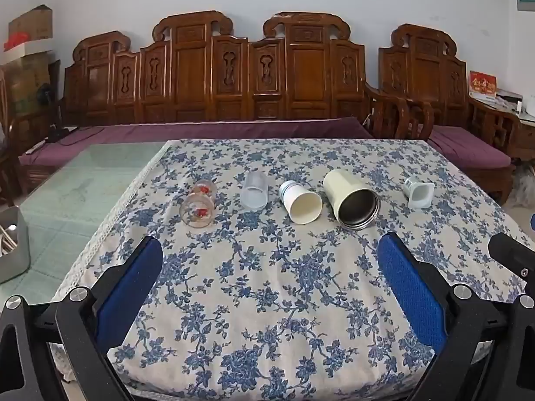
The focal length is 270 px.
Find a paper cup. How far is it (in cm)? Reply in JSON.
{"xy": [304, 204], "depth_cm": 51.4}
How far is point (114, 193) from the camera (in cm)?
61.5
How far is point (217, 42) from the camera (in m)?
1.481
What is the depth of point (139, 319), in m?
0.304
